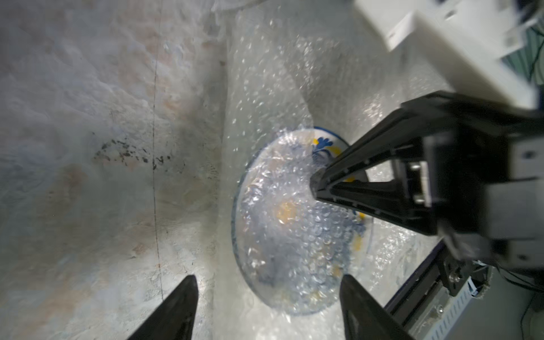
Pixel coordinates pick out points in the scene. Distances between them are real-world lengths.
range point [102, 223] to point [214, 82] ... 0.128 m
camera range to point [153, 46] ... 0.143 m
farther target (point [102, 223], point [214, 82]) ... point [214, 82]
